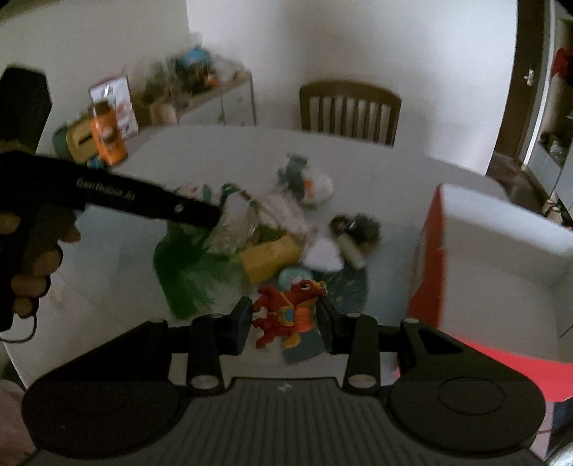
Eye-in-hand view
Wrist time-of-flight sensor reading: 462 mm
Estimate the distance that separates the surface at (418,143) and the point at (286,310). No need to be exact. -> Approx. 130 centimetres
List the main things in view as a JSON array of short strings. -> ["black gripper", "black arm or tool", "pile of colourful items", "box", "chair", "cabinet", "mirror", "orange bottle or container"]
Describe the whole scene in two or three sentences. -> A pile of colourful soft-looking items lies on a pale surface, with a box to the right and dark gripper parts along the bottom edge. A black robotic arm or tool reaches in from the left. In the background are a wooden-backed chair, a white cabinet and a mirror.
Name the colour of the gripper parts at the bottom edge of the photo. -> They are black.
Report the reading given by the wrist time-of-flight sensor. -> The wrist time-of-flight sensor reads 462 mm.
Estimate how far from the lens the surface at (260,55) is. No need to be exact. -> Approx. 112 centimetres
Verify: the point at (286,310) has smaller depth from the camera than the surface at (394,150). Reply YES or NO. -> YES
